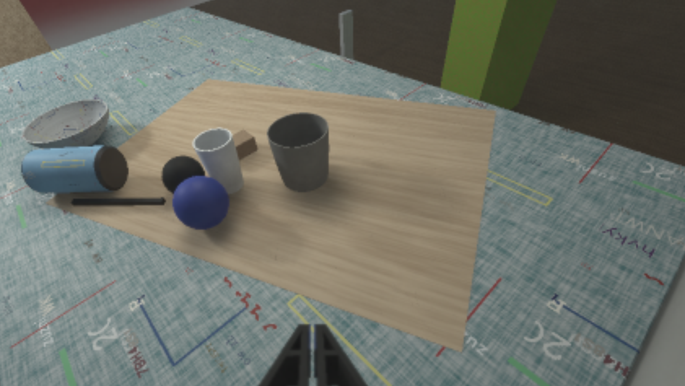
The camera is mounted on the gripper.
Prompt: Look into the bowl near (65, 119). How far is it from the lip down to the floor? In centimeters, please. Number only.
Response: 4.2

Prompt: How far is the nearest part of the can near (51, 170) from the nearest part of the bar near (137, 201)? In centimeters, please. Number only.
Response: 1.0

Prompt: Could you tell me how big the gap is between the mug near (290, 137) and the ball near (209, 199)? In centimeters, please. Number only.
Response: 7.4

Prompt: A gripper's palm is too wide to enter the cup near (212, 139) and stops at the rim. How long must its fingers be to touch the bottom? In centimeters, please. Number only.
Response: 7.4

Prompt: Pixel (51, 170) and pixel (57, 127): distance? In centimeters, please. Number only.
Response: 21.5

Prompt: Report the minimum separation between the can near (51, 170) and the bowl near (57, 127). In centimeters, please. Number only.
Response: 3.0

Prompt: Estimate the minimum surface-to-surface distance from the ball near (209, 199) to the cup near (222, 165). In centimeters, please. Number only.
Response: 1.4

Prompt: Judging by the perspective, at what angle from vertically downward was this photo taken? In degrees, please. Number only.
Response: 46

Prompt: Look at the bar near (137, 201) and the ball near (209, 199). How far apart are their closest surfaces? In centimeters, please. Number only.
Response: 5.5

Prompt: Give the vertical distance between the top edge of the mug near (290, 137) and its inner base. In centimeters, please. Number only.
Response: 7.5

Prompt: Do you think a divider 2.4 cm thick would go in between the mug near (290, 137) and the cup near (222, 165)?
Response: Yes

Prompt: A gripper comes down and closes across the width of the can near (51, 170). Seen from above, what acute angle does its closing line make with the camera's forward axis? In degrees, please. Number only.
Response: 0

